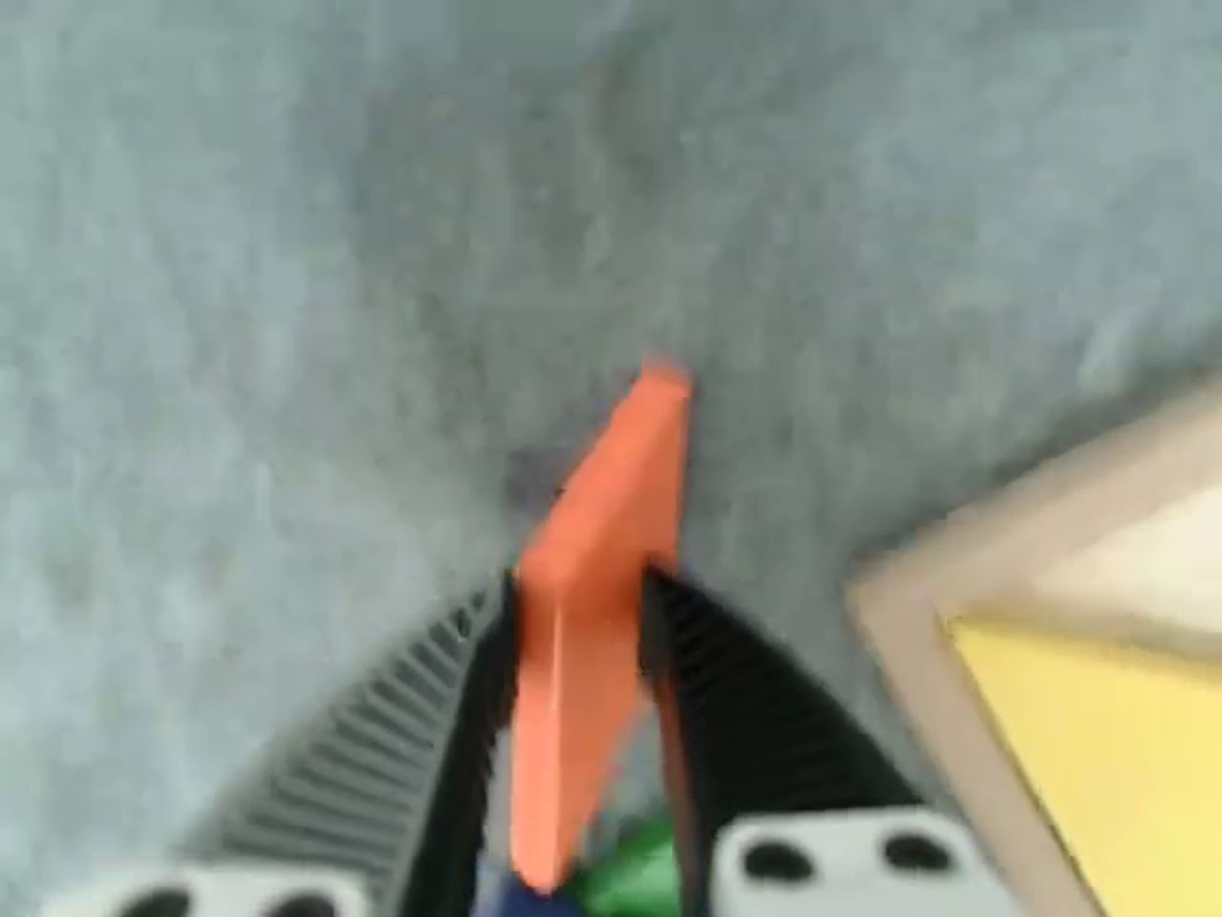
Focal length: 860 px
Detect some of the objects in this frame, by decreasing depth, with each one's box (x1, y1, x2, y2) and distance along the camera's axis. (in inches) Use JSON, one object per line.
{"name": "green puzzle piece", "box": [567, 818, 682, 917], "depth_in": 5.4}
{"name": "yellow puzzle piece", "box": [947, 615, 1222, 917], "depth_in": 5.1}

